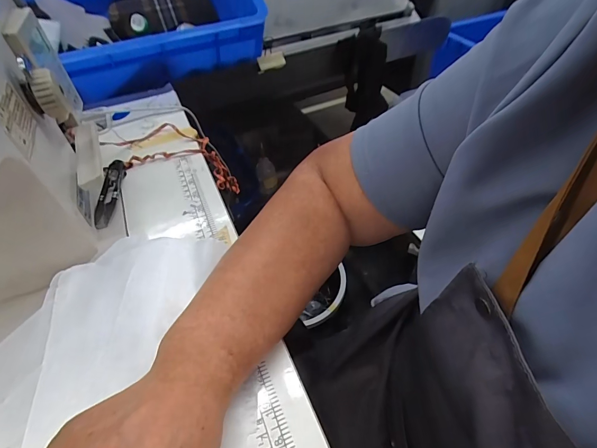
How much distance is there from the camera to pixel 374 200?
0.299 metres

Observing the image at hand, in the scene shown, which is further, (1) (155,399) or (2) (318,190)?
(2) (318,190)

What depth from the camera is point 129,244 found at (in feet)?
1.152

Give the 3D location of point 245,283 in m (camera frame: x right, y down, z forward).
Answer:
(-0.041, 0.046, 0.267)

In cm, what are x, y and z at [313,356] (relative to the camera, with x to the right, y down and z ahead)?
(2.0, 18.0, 47.0)

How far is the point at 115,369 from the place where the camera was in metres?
0.274

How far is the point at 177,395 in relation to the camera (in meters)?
0.215

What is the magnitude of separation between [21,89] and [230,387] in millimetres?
307

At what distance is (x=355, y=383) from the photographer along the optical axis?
1.326 ft

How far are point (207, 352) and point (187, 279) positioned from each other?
3.81 inches

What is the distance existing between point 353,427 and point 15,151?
0.415 metres

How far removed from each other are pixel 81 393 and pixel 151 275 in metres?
0.104

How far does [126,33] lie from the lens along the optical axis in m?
0.652

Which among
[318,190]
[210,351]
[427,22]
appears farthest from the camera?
[427,22]

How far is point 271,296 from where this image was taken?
269 millimetres

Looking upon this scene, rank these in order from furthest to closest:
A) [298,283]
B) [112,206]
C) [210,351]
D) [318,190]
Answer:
[112,206]
[318,190]
[298,283]
[210,351]

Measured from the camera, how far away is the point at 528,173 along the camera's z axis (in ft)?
0.675

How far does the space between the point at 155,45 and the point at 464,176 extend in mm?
531

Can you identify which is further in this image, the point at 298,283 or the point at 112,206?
the point at 112,206

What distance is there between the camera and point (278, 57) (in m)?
0.642

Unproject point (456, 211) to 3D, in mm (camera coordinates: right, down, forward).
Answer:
(109, -9, 239)

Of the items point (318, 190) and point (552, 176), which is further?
point (318, 190)

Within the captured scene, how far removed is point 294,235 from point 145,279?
147 mm
